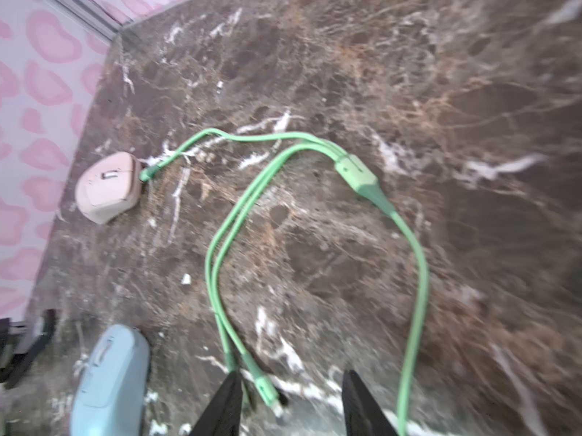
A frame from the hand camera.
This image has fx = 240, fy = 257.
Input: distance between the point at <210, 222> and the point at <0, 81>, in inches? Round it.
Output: Just about 19 inches.
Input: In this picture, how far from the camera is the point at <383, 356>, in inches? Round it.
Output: Estimated at 5 inches.
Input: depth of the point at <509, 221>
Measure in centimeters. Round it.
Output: 11 centimeters.
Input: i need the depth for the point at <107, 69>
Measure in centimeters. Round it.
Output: The point at <107, 69> sits about 41 centimeters away.
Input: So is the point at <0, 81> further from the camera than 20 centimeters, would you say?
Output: yes
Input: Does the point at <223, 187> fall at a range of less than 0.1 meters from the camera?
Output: no
